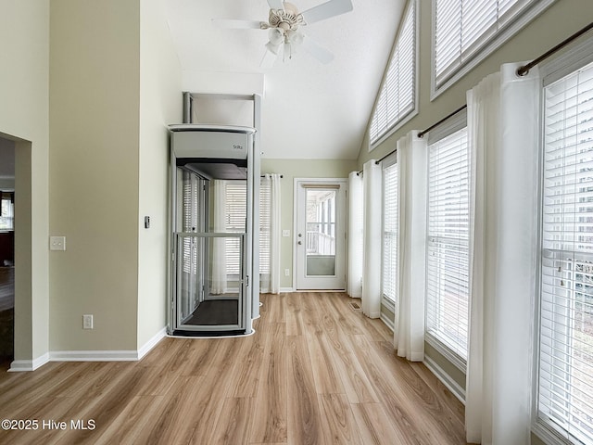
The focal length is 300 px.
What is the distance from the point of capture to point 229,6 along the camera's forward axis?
3086mm

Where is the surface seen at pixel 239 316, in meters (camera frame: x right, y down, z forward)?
(-0.63, 1.04, 3.28)

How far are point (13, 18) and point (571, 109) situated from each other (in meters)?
3.62

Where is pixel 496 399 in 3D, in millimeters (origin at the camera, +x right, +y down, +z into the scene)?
(979, 866, 1457)

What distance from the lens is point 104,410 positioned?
1944 millimetres

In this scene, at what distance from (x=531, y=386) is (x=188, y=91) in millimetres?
4205

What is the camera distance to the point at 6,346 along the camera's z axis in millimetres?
2850

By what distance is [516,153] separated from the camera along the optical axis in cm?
145

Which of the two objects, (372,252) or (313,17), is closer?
(313,17)

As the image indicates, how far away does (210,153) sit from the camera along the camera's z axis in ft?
10.4

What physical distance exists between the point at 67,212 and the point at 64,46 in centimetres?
145

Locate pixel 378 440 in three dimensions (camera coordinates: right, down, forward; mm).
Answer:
(463, 1231, 1677)

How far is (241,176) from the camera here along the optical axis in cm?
340

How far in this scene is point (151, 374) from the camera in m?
2.41

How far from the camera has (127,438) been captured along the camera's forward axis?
5.54ft

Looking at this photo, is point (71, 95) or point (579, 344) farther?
point (71, 95)

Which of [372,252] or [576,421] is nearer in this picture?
[576,421]

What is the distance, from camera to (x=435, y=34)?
2549 mm

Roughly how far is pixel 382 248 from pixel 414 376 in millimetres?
1674

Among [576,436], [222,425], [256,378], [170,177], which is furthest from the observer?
[170,177]

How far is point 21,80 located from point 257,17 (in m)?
2.22

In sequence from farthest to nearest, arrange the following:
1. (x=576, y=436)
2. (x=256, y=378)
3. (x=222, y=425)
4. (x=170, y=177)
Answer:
1. (x=170, y=177)
2. (x=256, y=378)
3. (x=222, y=425)
4. (x=576, y=436)

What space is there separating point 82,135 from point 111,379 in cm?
207
